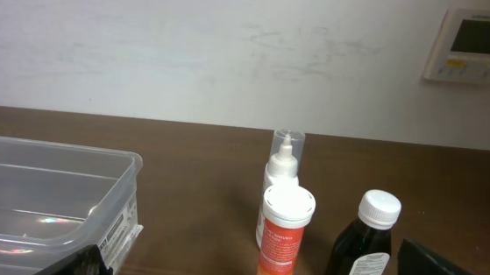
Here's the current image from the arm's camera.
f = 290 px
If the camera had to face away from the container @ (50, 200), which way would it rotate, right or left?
Right
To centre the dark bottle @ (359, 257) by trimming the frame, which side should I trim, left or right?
Left
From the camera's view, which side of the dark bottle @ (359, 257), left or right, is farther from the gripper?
Right
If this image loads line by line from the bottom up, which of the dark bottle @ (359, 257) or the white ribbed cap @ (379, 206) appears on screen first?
The dark bottle
